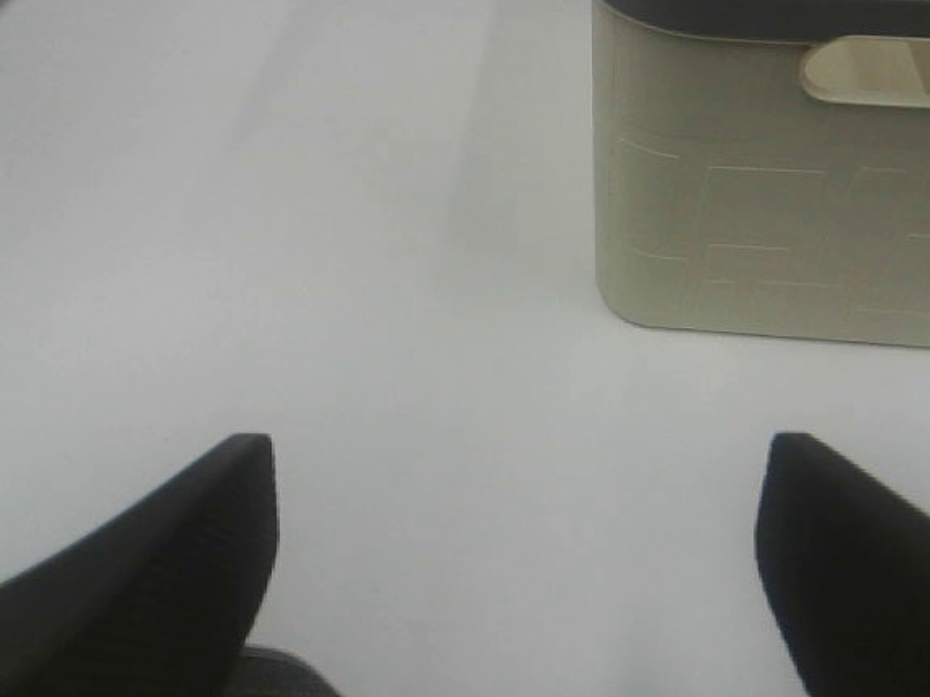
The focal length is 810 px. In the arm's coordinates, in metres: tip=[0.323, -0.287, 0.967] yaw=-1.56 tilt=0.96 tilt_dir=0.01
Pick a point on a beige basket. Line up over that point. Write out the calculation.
Beige basket: at (777, 230)
Going straight down, the gripper lands: below the image
Gap right in the image ≈ 0.117 m
Gap up in the image ≈ 0.171 m
Image right, in the arm's axes = (cos(yaw), sin(yaw)) = (cos(-1.56), sin(-1.56)) = (0.011, -1.000)
Image up, in the arm's axes = (-sin(yaw), cos(yaw)) = (1.000, 0.011)
Move = gap right × image right + gap up × image up = 0.117 × (0.011, -1.000) + 0.171 × (1.000, 0.011) = (0.172, -0.115) m
Target = tip + move = (0.323, -0.287) + (0.172, -0.115) = (0.495, -0.402) m
Length of the move = √(0.172² + (-0.115)²) = 0.207 m
Lined up already (within 0.02 m)? 0.207 ≥ 0.02, so no
